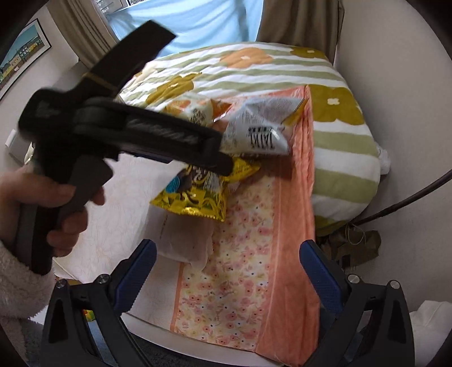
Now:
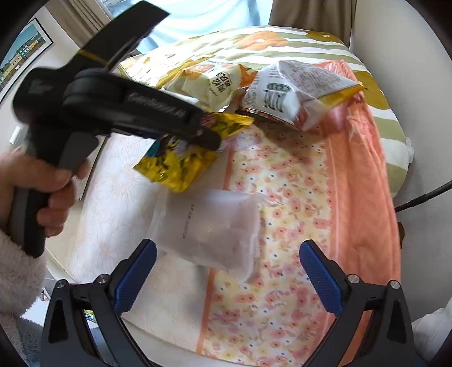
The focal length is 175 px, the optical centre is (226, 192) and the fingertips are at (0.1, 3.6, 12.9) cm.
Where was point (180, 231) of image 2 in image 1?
[158, 234]
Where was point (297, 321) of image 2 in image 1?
[246, 307]
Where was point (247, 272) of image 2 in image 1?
[204, 265]
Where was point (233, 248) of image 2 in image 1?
[193, 247]
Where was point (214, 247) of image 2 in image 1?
[181, 246]
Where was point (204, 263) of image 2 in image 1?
[175, 258]
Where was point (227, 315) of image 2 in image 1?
[192, 299]
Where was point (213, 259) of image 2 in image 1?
[180, 254]
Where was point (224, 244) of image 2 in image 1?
[187, 245]
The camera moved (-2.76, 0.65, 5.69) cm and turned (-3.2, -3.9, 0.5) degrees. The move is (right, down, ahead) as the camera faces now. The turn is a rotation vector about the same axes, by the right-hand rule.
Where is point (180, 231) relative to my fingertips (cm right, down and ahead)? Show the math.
Same point in image 1: (158, 234)
Lens distortion: small
Without the rotation = (158, 234) rotated by (3.2, 3.9, -0.5) degrees = (172, 223)
Parallax in x = 172 − 180 = -8 px, too small to triangulate
Depth ≈ 14.4 cm
Right of the camera ≈ -4.0 cm
Down from the camera ≈ 3.3 cm
Offset = (right, down, depth) − fingertips = (-4.0, 3.3, 14.4) − (0.1, 3.6, 12.9) = (-4.1, -0.3, 1.5) cm
Between the fingers? no
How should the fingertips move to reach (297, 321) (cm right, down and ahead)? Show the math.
Same point in image 1: (246, 307)
Lens distortion: too large to triangulate
Depth ≈ 11.1 cm
Right of the camera ≈ 6.2 cm
Down from the camera ≈ 11.2 cm
Offset = (right, down, depth) − fingertips = (6.2, 11.2, 11.1) − (0.1, 3.6, 12.9) = (6.1, 7.6, -1.8) cm
Between the fingers? no
